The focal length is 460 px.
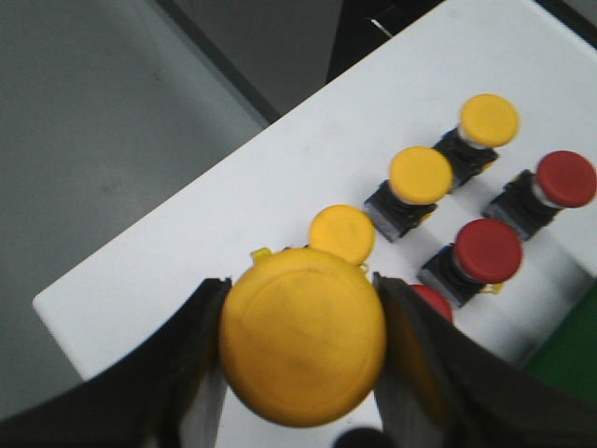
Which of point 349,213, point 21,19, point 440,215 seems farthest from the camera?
point 21,19

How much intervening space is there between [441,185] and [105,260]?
0.229 m

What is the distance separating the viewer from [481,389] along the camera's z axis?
0.070 metres

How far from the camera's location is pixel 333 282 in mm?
105

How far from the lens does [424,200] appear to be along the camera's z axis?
0.270m

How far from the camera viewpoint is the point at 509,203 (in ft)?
1.036

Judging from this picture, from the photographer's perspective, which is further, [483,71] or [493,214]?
[483,71]

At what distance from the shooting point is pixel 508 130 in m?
0.289

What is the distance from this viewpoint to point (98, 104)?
1.228 metres

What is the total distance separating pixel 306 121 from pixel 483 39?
18.4cm

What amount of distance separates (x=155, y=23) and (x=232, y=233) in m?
1.197

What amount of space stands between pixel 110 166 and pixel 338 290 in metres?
1.172

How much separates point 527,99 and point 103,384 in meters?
0.409

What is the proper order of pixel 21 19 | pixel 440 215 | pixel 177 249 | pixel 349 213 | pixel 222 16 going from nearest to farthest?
pixel 349 213 → pixel 177 249 → pixel 440 215 → pixel 222 16 → pixel 21 19

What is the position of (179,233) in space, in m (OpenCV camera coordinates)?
(-0.086, 0.022, 0.329)

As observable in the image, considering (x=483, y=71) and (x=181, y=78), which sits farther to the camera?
(x=181, y=78)

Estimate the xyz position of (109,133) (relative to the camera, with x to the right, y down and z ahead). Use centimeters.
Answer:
(-49.4, -18.0, 119.8)

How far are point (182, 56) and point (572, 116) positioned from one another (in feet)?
3.683

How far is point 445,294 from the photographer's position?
305 millimetres

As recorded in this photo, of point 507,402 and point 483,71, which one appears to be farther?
point 483,71

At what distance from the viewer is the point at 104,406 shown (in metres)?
0.064

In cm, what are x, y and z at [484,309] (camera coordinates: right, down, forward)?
(12.9, 7.4, 32.2)

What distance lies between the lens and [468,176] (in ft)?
1.079
